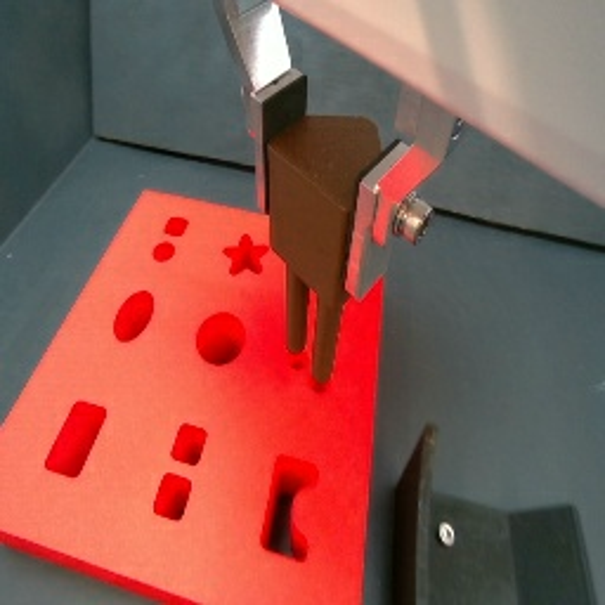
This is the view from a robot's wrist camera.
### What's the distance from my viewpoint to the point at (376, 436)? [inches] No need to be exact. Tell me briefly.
The point at (376, 436) is at a depth of 11 in.

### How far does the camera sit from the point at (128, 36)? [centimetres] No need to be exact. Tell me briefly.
From the viewpoint of this photo, the point at (128, 36) is 45 cm away.

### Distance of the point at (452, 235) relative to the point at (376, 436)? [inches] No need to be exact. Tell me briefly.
Going straight from the point at (376, 436) to the point at (452, 235) covers 8 in.

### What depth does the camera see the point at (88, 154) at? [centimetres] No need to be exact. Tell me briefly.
The point at (88, 154) sits 46 cm from the camera.

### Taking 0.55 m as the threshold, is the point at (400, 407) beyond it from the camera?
No.

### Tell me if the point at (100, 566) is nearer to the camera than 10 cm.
No.

